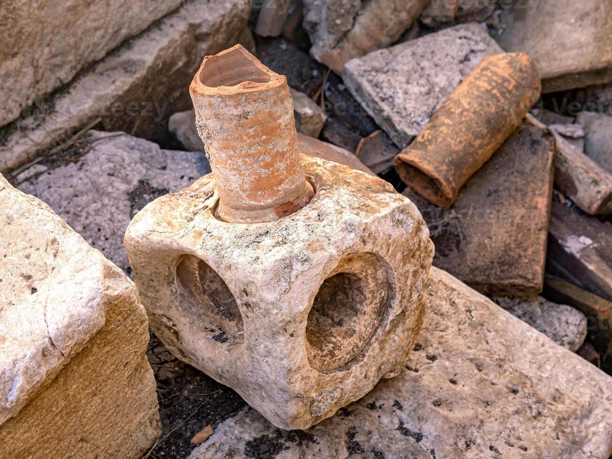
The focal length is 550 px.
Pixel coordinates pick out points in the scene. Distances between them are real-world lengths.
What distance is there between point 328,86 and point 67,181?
192 cm

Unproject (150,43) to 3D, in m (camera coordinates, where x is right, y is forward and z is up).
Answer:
(-0.91, 3.24, 1.09)

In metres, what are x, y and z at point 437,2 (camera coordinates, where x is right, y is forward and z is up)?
(0.93, 3.90, 1.61)

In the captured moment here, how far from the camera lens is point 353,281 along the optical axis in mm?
1913

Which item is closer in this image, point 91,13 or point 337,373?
point 337,373

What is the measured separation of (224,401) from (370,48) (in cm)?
268

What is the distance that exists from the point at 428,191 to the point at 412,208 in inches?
54.1

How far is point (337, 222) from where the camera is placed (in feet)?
5.47

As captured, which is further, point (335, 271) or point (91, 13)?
point (91, 13)

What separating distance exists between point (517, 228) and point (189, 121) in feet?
6.50

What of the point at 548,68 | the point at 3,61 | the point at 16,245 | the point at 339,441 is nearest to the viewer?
the point at 16,245

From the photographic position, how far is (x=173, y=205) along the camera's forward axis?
1971mm

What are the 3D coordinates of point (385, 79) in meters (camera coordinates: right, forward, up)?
(0.52, 3.57, 0.97)

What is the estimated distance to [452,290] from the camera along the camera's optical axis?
7.95 ft

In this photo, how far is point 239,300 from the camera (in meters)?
1.63

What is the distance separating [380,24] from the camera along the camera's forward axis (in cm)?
378

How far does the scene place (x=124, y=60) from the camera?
10.4 feet

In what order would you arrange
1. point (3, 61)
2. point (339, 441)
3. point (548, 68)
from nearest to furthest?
point (339, 441), point (3, 61), point (548, 68)

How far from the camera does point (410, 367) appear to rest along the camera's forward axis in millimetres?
2150

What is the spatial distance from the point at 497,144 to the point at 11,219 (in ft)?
8.44

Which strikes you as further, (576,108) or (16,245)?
(576,108)

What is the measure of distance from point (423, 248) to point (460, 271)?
1.20m

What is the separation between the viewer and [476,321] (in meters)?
2.32
